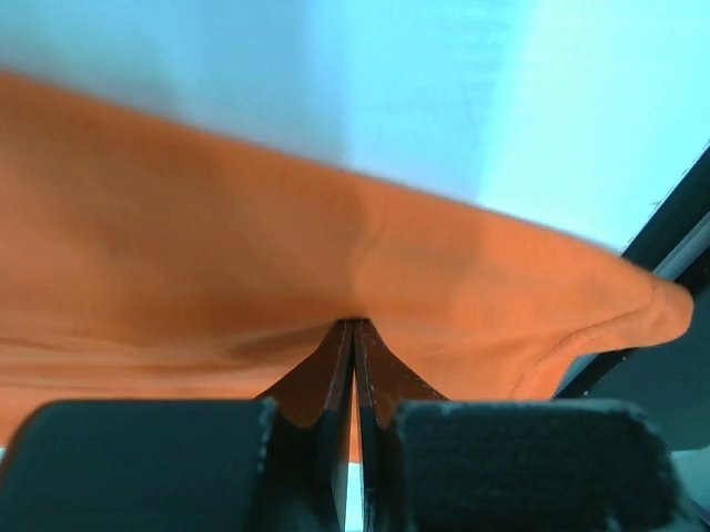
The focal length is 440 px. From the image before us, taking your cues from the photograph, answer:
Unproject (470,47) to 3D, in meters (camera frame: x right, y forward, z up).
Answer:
(0.022, 0.082, 0.043)

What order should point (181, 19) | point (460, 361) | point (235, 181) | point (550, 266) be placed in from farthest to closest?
point (460, 361) > point (550, 266) > point (235, 181) > point (181, 19)

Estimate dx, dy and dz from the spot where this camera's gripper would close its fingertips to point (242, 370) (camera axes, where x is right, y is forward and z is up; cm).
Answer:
(-3.8, 1.0, -1.7)

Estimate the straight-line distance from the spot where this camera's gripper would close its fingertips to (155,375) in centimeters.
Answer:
7.1

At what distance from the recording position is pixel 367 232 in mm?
113

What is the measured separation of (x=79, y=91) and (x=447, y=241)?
0.09 m

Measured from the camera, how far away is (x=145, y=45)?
0.08m

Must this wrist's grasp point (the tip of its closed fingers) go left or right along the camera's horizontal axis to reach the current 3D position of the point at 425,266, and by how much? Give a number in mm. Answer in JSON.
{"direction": "right", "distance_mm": 22}

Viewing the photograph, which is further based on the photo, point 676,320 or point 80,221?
point 676,320

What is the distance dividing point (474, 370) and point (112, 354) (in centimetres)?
12.9

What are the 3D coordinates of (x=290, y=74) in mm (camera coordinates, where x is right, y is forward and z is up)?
(-12, 85, 39)

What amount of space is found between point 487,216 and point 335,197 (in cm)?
4.0

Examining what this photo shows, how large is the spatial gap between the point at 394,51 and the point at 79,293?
103 millimetres

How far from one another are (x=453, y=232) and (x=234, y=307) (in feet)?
0.22

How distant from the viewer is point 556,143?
9.9 centimetres

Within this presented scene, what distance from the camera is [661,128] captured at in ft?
0.32

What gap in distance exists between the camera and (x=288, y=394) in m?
0.08

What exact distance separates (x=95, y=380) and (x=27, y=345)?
2.7 cm

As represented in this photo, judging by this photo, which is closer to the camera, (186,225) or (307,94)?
(307,94)

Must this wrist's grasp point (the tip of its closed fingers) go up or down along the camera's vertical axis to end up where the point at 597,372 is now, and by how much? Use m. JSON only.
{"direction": "down", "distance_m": 0.028}

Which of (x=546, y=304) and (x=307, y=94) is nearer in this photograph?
(x=307, y=94)

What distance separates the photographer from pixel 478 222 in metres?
0.12

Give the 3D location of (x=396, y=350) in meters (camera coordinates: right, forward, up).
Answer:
(0.015, 0.156, -0.026)

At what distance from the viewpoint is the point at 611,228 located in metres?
0.12

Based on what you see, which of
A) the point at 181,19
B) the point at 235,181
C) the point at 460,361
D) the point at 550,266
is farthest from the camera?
the point at 460,361

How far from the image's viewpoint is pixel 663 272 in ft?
0.48

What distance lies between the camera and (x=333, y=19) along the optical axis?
0.08m
